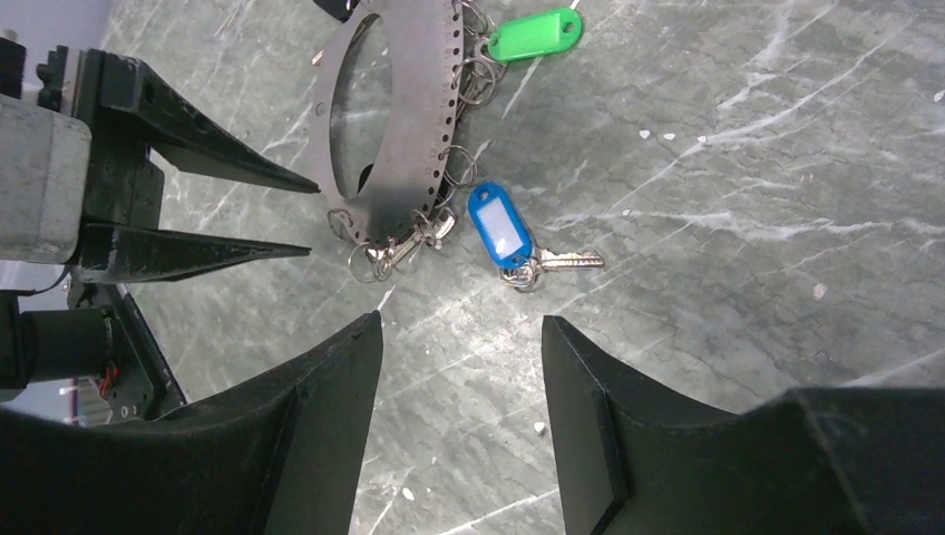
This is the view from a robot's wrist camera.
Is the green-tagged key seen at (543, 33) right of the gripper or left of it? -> Right.
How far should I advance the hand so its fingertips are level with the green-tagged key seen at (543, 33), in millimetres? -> ~157 mm.
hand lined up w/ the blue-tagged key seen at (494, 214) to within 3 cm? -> No.
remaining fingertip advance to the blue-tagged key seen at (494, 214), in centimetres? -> ~9.6 cm.
